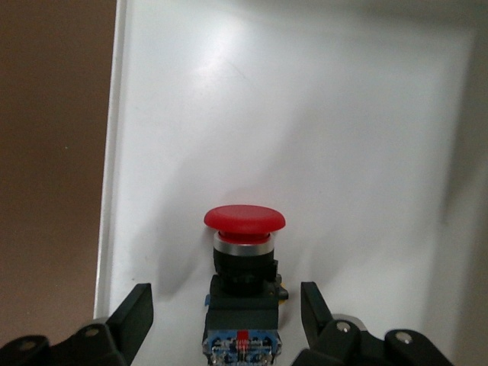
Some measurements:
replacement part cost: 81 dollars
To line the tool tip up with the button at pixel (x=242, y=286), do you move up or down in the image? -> Up
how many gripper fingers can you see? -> two
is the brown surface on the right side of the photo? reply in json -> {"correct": false, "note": "the brown surface is on the left side of the photo"}
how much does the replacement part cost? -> 81 dollars
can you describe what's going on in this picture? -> a push button with a red mushroom-shaped cap and a black body sits in a white tray or box-like surface. two black gripper fingers reach in from the bottom corners, one on each side of it. there's a plain brown surface along the left side.
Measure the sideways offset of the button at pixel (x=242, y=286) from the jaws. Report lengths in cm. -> Right 0.9 centimeters
